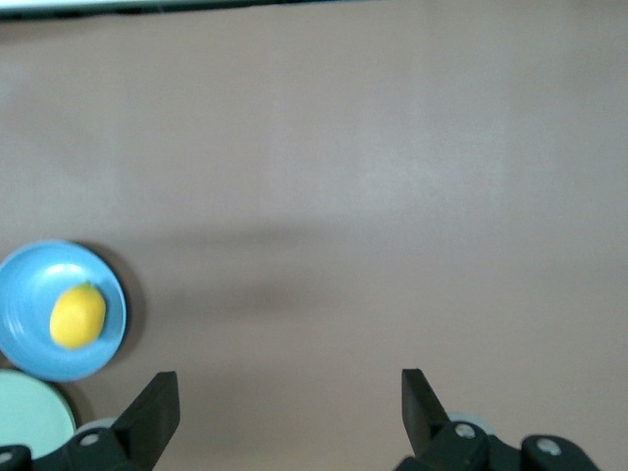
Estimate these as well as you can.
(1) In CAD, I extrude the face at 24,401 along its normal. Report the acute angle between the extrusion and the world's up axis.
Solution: 2°
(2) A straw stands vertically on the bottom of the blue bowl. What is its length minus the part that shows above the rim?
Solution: 0.015 m
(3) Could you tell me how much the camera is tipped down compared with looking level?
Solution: 84°
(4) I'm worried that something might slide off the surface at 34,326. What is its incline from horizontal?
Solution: 9°
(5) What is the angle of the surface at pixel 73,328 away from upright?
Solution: 72°
